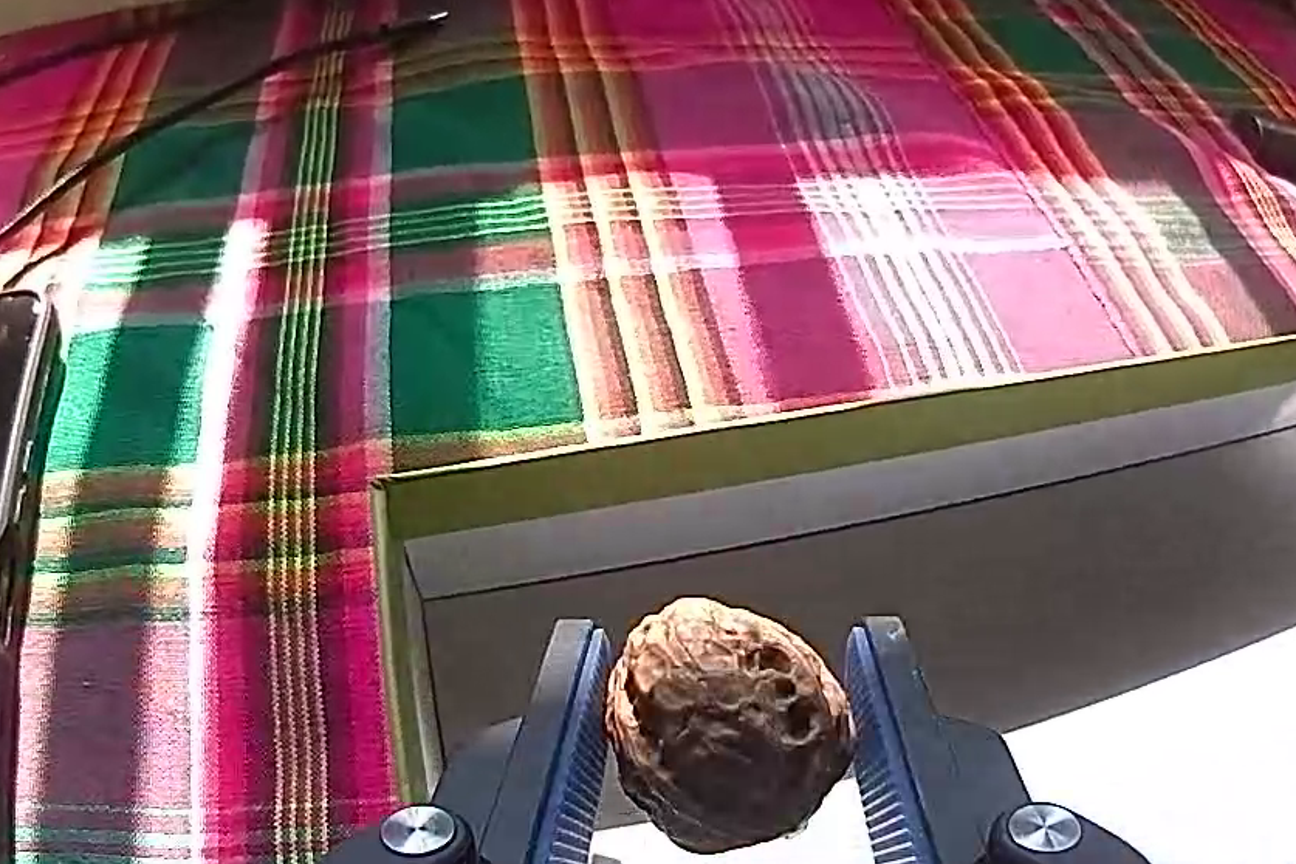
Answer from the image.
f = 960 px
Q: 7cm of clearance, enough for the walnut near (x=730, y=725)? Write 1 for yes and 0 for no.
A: 1
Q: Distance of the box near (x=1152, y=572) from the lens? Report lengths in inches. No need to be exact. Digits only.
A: 7
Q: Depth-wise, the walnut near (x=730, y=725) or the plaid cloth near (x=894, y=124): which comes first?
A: walnut
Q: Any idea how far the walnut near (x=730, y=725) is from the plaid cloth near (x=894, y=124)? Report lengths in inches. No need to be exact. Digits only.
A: 8
